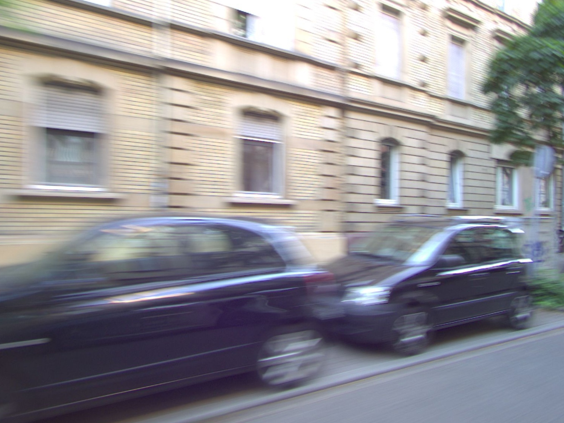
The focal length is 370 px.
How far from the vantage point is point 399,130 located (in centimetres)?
1100

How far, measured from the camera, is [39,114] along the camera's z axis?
256 inches

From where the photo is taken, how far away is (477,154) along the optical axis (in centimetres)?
1333

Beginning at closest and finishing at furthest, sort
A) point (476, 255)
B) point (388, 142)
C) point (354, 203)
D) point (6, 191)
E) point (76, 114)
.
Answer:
1. point (476, 255)
2. point (6, 191)
3. point (76, 114)
4. point (354, 203)
5. point (388, 142)

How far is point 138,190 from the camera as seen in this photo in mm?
7259

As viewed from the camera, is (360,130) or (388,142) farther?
(388,142)

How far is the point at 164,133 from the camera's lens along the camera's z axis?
7.37m

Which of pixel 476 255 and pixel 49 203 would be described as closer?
pixel 476 255

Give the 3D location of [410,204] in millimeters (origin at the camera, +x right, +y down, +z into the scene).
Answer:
(3821, -205, 11272)

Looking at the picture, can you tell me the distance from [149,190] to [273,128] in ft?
11.0

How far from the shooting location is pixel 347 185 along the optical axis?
32.6ft

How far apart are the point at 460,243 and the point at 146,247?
13.7ft

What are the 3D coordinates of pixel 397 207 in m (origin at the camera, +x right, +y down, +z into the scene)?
(3.32, -0.11, 10.92)

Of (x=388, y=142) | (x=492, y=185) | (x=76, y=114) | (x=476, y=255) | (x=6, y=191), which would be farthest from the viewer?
(x=492, y=185)

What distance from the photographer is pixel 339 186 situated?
10.0 meters

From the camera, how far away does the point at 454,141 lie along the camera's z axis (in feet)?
41.3

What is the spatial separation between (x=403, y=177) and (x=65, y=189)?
8809 mm

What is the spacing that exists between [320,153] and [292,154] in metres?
0.85

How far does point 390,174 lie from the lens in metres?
11.2

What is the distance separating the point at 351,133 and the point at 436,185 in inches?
154

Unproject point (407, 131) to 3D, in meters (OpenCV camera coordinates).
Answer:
(3.67, -2.27, 11.13)

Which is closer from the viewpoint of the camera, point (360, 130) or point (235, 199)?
point (235, 199)

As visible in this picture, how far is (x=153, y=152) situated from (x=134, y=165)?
1.53ft
